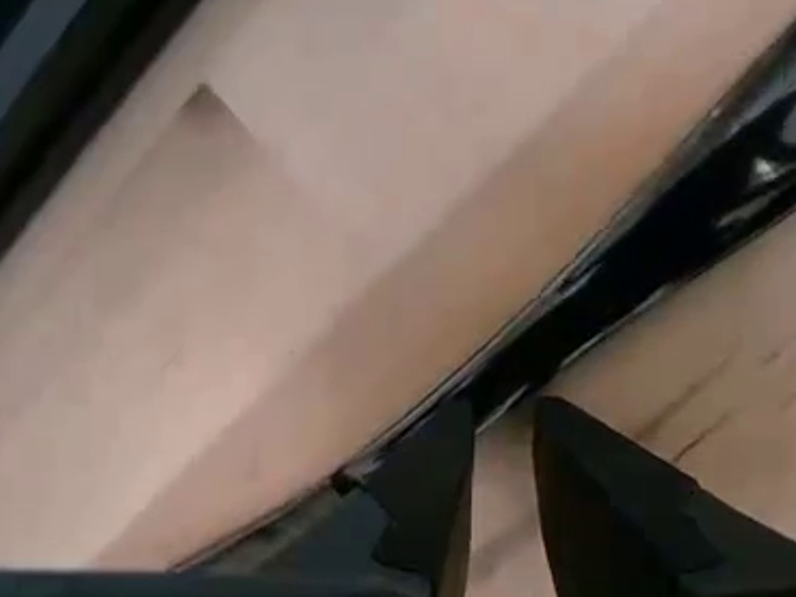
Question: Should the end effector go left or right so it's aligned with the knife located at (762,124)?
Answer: right

